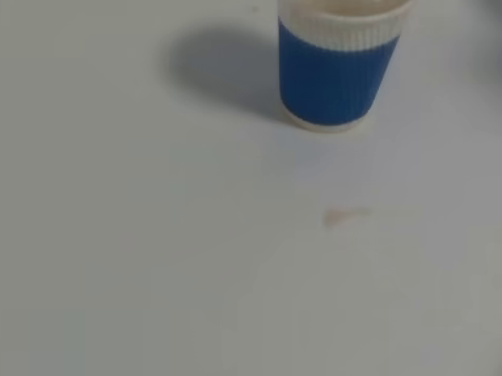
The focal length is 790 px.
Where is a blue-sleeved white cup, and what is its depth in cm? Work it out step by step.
Location: (340, 39)
Opposite edges: (279, 53), (392, 53)
Size in the image = 392 - 279 = 113 px
True size: about 6.1 cm
Distance = focal length * true size / size in the image = 790 * 6.1 / 113 = 42.6 cm
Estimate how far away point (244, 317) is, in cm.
40.9
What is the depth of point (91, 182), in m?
0.468
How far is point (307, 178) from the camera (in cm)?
46.4
